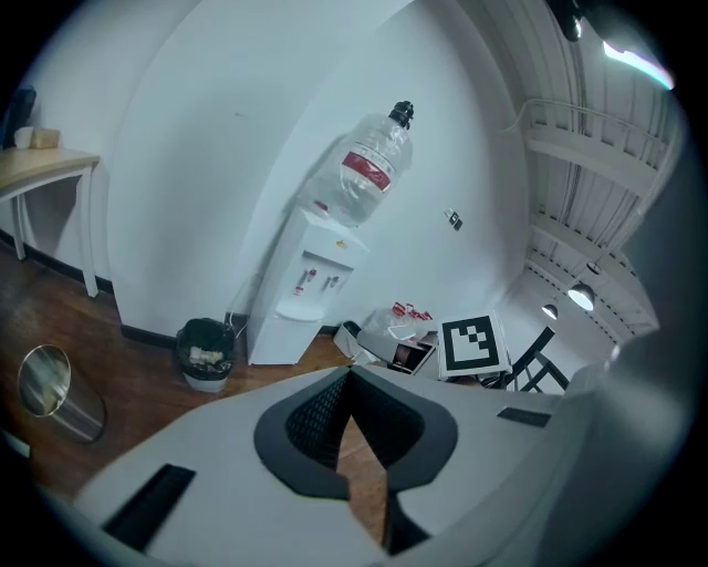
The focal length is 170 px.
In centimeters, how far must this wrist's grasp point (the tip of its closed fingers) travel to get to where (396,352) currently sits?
11.3

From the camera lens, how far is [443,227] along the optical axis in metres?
1.25

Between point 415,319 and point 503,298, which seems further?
point 503,298

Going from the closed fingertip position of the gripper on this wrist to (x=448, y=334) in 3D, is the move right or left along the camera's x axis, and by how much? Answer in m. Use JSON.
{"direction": "right", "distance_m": 0.095}

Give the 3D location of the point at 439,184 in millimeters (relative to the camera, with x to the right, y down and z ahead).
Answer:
(625, -659, 997)

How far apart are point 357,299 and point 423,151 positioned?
1111 millimetres

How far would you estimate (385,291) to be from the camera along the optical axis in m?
1.38

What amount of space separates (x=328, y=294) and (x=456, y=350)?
2.144 ft

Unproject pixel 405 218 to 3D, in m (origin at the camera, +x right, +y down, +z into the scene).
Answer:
(0.366, -0.397, 1.046)

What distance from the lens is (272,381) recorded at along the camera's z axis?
795 millimetres

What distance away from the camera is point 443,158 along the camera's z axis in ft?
2.91

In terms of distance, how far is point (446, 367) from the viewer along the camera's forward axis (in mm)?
137

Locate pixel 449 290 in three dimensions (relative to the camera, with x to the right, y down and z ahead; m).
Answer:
(1.278, 0.160, 1.960)

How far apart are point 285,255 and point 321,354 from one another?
850mm

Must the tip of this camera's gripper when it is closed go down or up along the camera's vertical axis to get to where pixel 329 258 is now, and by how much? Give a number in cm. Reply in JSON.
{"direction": "up", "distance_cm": 12.8}

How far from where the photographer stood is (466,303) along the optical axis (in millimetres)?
2601

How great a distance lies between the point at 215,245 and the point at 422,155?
3.746ft

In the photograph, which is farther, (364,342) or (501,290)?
(501,290)

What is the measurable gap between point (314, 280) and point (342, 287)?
0.456ft

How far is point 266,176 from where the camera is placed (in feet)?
1.41

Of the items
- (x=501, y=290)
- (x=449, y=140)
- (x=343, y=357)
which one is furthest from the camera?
(x=501, y=290)

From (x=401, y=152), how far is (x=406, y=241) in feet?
2.31

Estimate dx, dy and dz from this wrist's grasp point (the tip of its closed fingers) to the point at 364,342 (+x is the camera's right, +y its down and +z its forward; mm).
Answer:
(13, 43, 129)

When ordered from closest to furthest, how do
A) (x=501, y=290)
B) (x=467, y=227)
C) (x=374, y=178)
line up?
(x=374, y=178) → (x=467, y=227) → (x=501, y=290)

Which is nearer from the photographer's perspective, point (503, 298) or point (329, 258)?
point (329, 258)

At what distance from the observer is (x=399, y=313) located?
51.87 inches

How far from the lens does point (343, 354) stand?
127.9 centimetres
